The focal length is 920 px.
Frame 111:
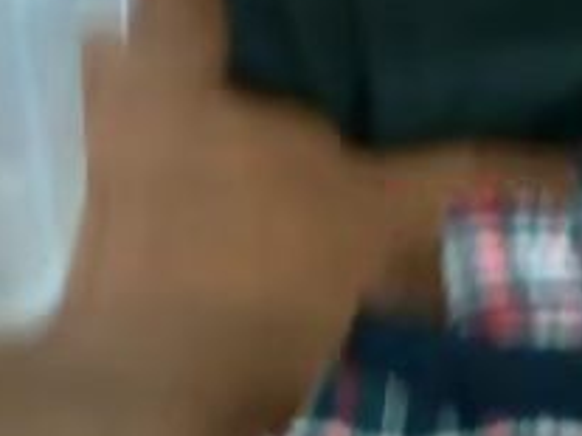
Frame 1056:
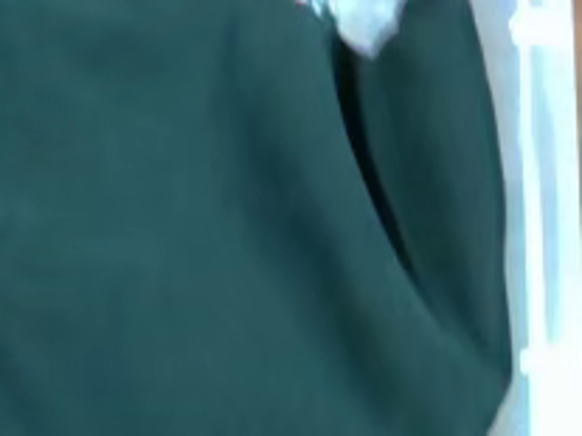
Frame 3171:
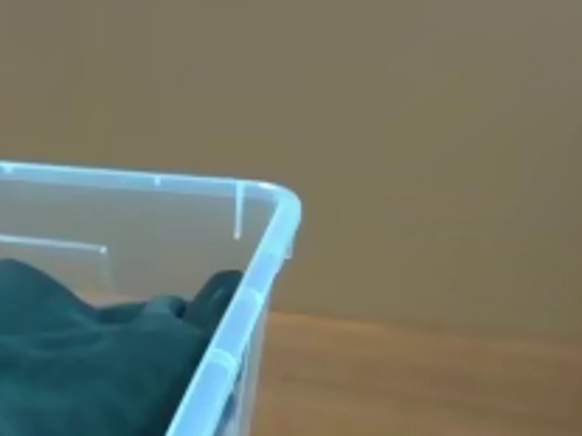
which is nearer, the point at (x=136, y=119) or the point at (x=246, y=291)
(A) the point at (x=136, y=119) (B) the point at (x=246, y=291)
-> (B)
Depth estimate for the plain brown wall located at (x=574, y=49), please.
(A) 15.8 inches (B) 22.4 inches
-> (B)
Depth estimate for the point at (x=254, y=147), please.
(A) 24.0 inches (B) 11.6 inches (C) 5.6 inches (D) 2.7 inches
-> (A)
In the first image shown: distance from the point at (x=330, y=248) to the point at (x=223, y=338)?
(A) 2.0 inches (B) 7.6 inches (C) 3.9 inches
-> (A)
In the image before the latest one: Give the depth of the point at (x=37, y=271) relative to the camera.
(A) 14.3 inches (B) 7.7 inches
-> (B)
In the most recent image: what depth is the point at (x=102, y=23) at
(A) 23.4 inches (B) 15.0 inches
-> (A)
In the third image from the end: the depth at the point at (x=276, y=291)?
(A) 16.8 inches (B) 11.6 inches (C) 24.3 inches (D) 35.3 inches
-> (B)
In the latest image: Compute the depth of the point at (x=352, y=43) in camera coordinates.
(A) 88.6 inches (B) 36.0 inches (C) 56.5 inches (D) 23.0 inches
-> (D)
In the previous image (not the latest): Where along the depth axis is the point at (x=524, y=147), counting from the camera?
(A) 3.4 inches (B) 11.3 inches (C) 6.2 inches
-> (B)
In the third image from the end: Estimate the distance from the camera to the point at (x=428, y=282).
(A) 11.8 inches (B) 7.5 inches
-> (A)
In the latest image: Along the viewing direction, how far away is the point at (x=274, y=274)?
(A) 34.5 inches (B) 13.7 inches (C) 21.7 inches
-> (B)
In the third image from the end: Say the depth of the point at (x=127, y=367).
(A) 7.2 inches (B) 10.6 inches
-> (B)
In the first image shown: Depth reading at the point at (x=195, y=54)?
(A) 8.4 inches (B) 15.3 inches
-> (B)
